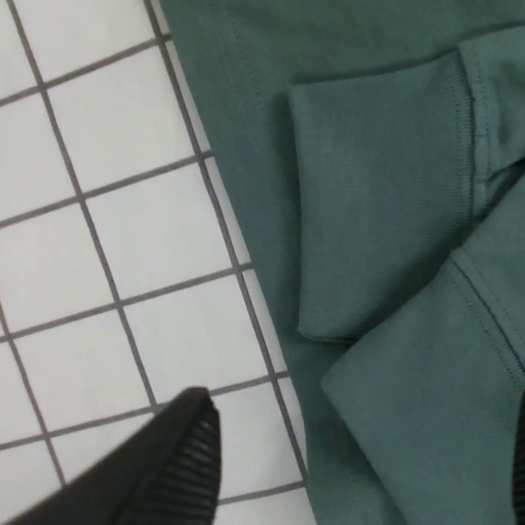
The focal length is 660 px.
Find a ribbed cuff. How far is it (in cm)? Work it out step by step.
Location: (384, 125)
Opposite edges: (380, 74), (389, 314)
Size in pixels = √((389 - 380)² + (314 - 74)²) = 240 px
True size ≈ 7.7 cm
Depth = focal length · true size / size in pixels = 660 · 7.7 / 240 = 21.2 cm
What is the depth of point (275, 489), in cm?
24.1
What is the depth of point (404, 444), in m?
0.215
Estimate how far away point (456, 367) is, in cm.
21.0
